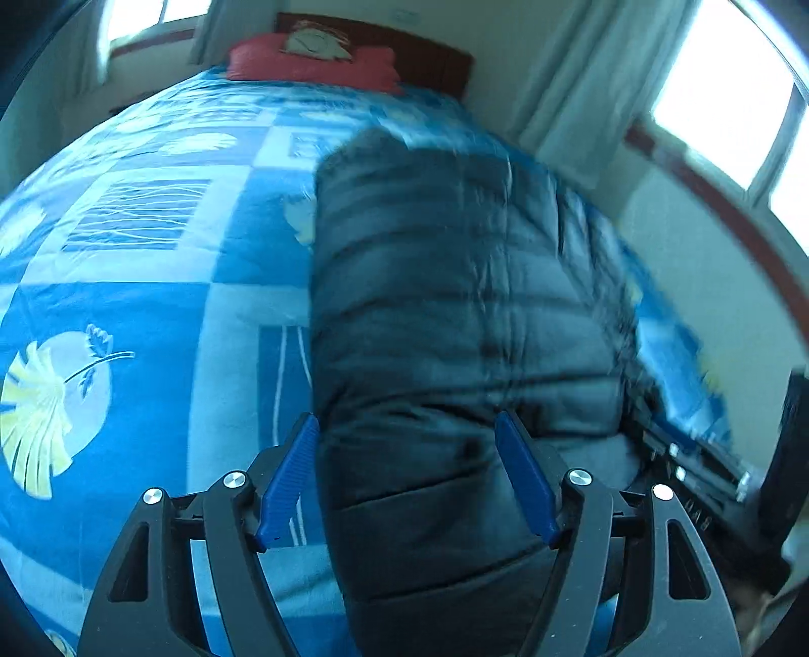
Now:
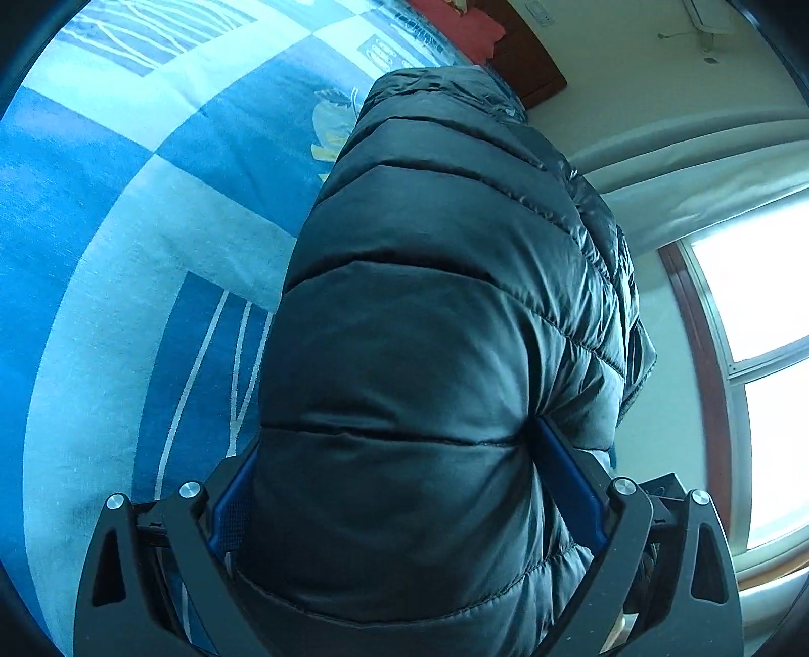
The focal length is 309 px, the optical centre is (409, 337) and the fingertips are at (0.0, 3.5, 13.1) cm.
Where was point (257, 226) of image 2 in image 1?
[284, 291]
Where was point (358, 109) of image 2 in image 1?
[313, 198]
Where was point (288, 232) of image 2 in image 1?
[303, 286]
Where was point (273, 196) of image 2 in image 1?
[285, 273]
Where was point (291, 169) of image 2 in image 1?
[289, 254]
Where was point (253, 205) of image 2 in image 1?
[276, 282]
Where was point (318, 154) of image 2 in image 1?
[300, 238]
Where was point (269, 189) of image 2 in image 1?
[281, 271]
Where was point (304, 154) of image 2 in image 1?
[292, 242]
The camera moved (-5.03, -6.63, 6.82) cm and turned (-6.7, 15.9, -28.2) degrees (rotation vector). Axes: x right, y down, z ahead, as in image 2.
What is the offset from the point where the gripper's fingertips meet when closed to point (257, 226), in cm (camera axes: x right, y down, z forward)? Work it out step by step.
In image 1: (284, 291)
Lens distortion: significant, but it mostly cancels in the depth
With the camera's turn undone = (284, 291) rotated by (6.7, -15.9, 28.2) degrees = (222, 155)
Shift in y = 155 - 226 = -71 px
Pixels from centre = 155 - 337 = -182 px
Depth = (focal length * move down - pixels from centre * move ahead) / shift = (309 * (-6.63) - (-182) * 6.82) / (-71) = (-2048.67 - (-1241.24)) / (-71) = -807.43 / (-71) = 11.4 cm
Right of the camera ~ -6.5 cm
Down from the camera ~ -4.8 cm
From the fingertips = (right, down, depth) - fingertips = (-6.5, -4.8, 11.4) - (0.0, 3.5, 13.1) = (-6.5, -8.3, -1.7) cm
Is that point where the fingertips would close? no
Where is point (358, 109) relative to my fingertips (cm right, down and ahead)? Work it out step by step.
In image 1: (313, 198)
Lens distortion: too large to triangulate
Depth by eye ~ 18.4 cm
Right of the camera ~ -3.8 cm
Down from the camera ~ -17.3 cm
From the fingertips = (right, down, depth) - fingertips = (-3.8, -17.3, 18.4) - (0.0, 3.5, 13.1) = (-3.8, -20.8, 5.3) cm
Is that point where the fingertips would close? no
